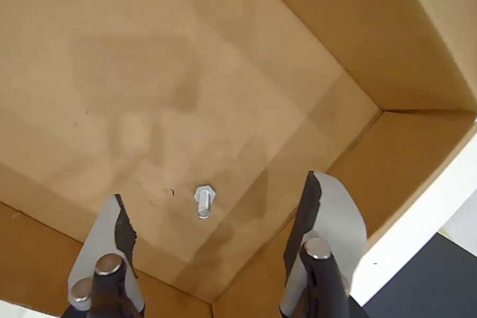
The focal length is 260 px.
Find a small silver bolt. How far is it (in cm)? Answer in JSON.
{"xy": [203, 200], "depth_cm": 17.0}
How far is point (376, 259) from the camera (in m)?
0.229
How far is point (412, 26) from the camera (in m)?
0.102
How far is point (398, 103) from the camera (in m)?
0.154
